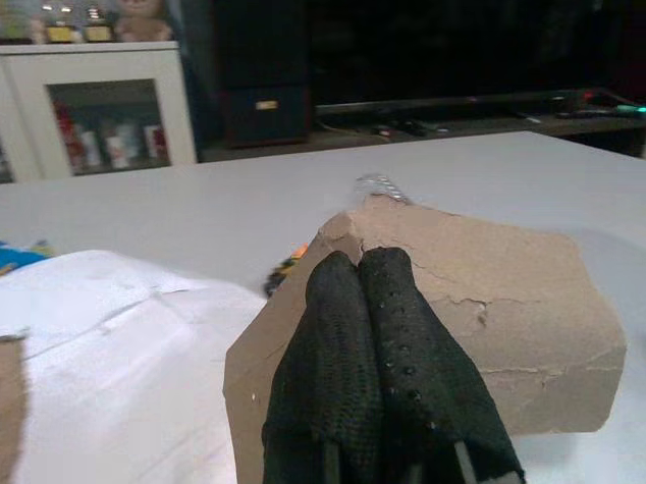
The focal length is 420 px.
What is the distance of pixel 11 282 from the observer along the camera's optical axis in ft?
0.685

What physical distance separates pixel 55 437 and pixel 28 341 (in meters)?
0.056

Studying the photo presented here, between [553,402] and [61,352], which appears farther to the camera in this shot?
[61,352]

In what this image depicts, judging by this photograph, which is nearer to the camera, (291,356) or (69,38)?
(291,356)

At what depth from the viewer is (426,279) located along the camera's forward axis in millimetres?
113

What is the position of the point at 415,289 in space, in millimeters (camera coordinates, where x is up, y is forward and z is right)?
(-10, 85, 19)

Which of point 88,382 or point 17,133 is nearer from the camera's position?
point 88,382

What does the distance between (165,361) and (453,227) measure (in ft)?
0.447

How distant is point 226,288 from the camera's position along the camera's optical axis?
242 mm

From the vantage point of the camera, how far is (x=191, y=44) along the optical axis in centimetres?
105.4

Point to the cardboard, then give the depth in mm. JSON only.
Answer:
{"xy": [488, 304], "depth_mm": 113}

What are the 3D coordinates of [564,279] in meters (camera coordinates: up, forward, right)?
(-0.012, 0.127, 0.076)

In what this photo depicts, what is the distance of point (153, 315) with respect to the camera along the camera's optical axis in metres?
0.207

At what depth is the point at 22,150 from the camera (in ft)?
3.068

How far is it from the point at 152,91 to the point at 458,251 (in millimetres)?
1038

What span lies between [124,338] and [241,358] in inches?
3.71

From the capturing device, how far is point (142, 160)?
1.062 m

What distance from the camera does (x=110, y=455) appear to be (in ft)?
0.485
